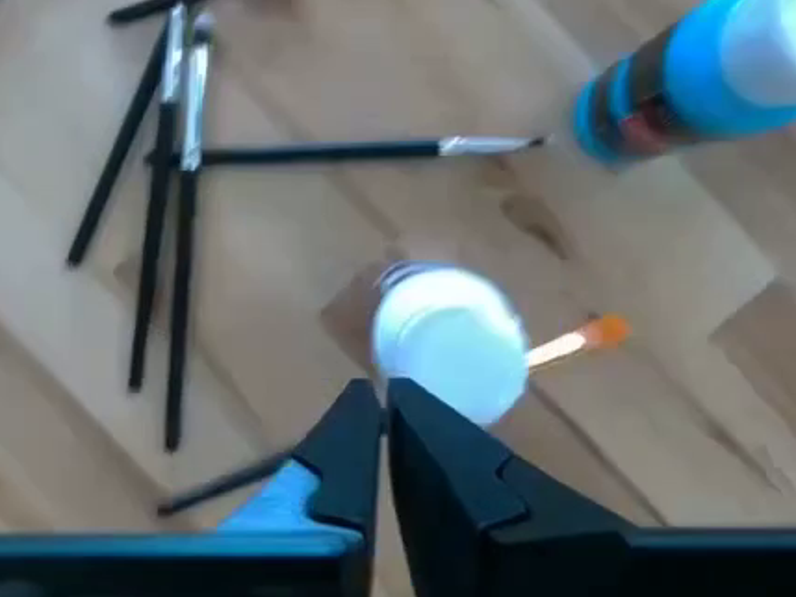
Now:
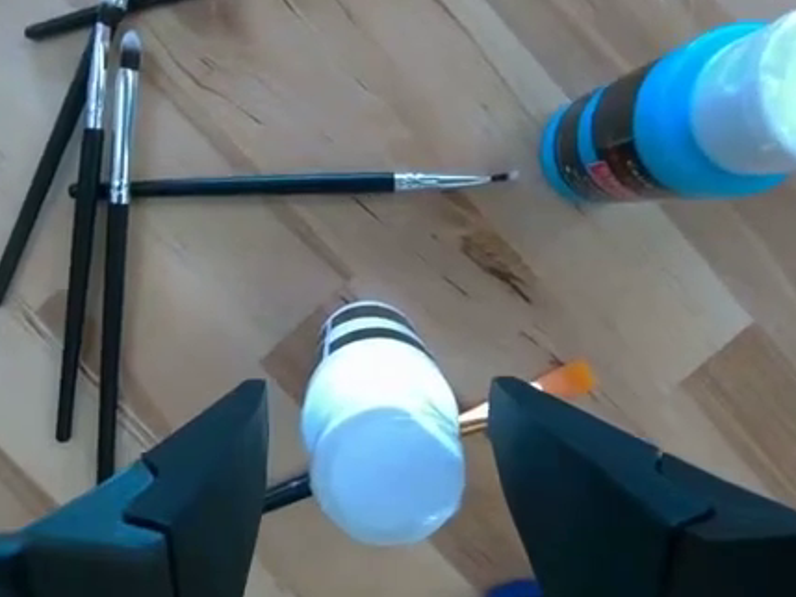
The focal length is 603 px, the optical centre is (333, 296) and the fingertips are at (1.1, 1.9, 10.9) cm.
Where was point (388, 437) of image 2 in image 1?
[459, 332]
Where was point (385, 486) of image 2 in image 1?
[460, 370]
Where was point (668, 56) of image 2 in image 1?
[692, 12]
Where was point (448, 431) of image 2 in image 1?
[510, 328]
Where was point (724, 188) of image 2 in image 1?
[752, 124]
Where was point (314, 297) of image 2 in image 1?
[366, 255]
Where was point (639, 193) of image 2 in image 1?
[668, 143]
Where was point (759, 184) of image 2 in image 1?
[785, 117]
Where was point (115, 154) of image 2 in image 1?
[188, 126]
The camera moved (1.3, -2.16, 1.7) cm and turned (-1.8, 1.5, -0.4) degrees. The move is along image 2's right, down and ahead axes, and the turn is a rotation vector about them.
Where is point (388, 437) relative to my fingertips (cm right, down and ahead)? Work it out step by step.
Same point in image 1: (459, 332)
Lens distortion: small
With the camera's turn undone = (459, 332) rotated by (1.8, -1.5, 0.4) degrees = (442, 314)
Disparity in y = 314 - 437 = -123 px
Pixels from centre = 314 - 296 = 18 px
Depth = (focal length * move down - pixels from centre * move ahead) / disparity = (603 * (-2.16) - 18 * 1.7) / (-123) = (-1302.48 - 30.6) / (-123) = -1333.08 / (-123) = 10.8 cm
Right of the camera = (x - centre x) * depth / focal length = (388 - 333) * 10.8 / 603 = 1.0 cm
Down from the camera = (y - centre y) * depth / focal length = (437 - 296) * 10.8 / 603 = 2.5 cm
From the fingertips = (right, down, depth) - fingertips = (1.0, 2.5, 10.8) - (1.1, 1.9, 10.9) = (-0.1, 0.6, -0.1) cm
Would closing now pinch that exact spot? yes
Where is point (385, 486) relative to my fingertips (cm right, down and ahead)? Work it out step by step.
Same point in image 1: (460, 370)
Lens distortion: small
With the camera's turn undone = (460, 370) rotated by (1.8, -1.5, 0.4) degrees = (443, 351)
Disparity in y = 351 - 486 = -135 px
Pixels from centre = 351 - 296 = 55 px
Depth = (focal length * move down - pixels from centre * move ahead) / disparity = (603 * (-2.16) - 55 * 1.7) / (-135) = (-1302.48 - 93.5) / (-135) = -1395.98 / (-135) = 10.3 cm
Right of the camera = (x - centre x) * depth / focal length = (385 - 333) * 10.3 / 603 = 0.9 cm
Down from the camera = (y - centre y) * depth / focal length = (486 - 296) * 10.3 / 603 = 3.2 cm
From the fingertips = (right, down, depth) - fingertips = (0.9, 3.2, 10.3) - (1.1, 1.9, 10.9) = (-0.2, 1.3, -0.6) cm
Would closing now pinch that exact spot? maybe
